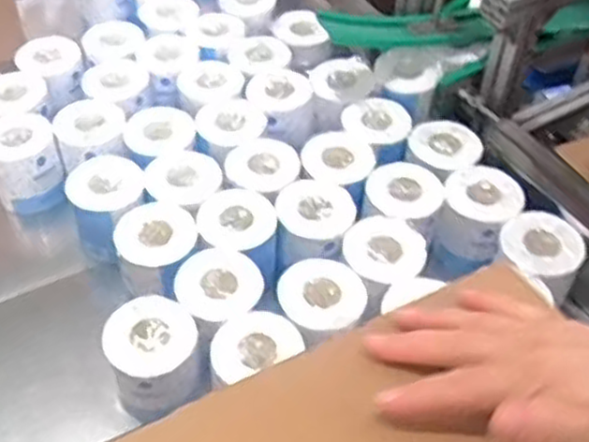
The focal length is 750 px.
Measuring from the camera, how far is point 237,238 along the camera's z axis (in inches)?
35.69

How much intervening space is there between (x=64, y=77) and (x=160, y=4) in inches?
8.92

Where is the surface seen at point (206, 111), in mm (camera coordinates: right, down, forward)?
(-127, -157, 1075)

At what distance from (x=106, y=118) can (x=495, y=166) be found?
1.799 ft

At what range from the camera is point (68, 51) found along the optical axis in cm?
118.2

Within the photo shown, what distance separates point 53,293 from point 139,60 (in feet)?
1.371

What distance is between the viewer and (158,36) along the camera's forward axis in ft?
3.969

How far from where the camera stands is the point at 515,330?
1.340 feet

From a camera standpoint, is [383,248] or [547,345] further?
[383,248]

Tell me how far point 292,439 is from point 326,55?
3.066 ft

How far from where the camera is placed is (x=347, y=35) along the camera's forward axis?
41.83 inches

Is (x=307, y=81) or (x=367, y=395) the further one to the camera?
(x=307, y=81)

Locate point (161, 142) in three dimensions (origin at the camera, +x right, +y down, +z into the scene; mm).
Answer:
(-183, -108, 1024)

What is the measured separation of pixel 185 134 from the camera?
1.040 m

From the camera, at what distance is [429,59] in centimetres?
113.5

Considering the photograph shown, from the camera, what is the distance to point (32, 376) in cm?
87.5

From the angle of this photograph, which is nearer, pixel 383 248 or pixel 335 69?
pixel 383 248

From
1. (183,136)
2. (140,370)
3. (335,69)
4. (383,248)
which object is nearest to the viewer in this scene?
(140,370)

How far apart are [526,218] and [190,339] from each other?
0.463 m

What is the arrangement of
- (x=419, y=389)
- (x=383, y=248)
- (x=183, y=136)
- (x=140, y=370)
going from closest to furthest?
(x=419, y=389) → (x=140, y=370) → (x=383, y=248) → (x=183, y=136)

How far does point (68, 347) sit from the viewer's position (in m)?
0.893

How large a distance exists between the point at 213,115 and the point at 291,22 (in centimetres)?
26.7

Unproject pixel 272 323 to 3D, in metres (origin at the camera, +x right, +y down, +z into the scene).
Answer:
(-0.025, 0.113, 0.831)
